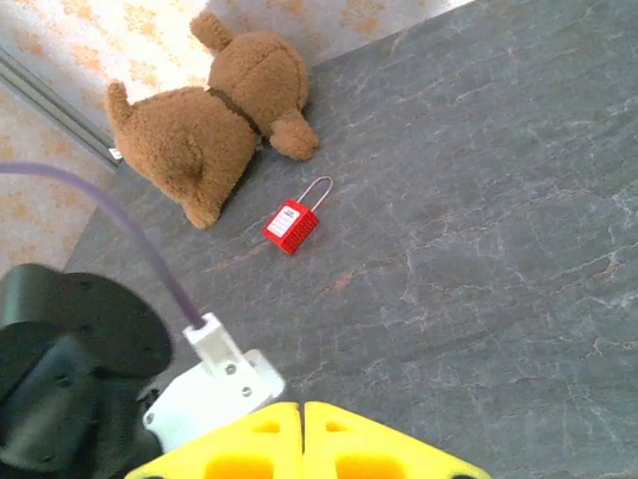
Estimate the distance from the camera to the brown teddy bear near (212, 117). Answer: 51.1 cm.
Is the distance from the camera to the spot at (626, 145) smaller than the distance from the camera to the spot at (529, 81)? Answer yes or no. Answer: Yes.
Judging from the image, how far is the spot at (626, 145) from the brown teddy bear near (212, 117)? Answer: 38.4 cm.
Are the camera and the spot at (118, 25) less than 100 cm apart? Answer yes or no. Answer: Yes.
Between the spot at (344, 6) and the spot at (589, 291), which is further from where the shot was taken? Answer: The spot at (344, 6).
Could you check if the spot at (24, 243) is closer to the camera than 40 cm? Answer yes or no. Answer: No.
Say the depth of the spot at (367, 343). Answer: 35.0 cm.
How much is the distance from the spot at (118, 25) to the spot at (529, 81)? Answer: 55.6 cm.
